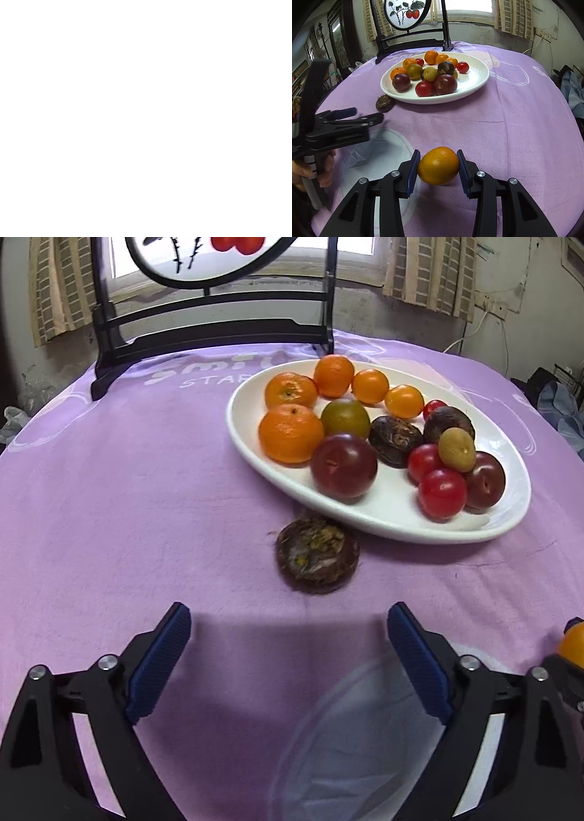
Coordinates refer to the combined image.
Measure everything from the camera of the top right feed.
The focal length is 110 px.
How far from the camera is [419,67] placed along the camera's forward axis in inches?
9.24

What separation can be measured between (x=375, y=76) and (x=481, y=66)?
33.5cm

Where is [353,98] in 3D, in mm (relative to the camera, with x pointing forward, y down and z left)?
(263, -80, 261)

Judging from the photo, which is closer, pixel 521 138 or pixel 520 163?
pixel 520 163

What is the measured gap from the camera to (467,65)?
0.788ft

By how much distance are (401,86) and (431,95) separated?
65 mm

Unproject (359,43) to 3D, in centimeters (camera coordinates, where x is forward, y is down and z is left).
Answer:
(95.3, -112.8, 109.8)

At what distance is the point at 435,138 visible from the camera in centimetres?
16.1

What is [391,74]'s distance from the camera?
0.239 m

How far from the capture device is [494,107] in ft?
0.608

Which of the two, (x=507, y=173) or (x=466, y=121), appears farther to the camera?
(x=466, y=121)

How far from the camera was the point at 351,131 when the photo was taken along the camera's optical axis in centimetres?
10.0

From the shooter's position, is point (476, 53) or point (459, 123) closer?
point (459, 123)

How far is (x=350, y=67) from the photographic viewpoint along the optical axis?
866mm

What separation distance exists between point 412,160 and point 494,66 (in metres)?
0.325

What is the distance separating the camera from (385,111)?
20.6 centimetres

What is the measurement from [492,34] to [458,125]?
3.331ft
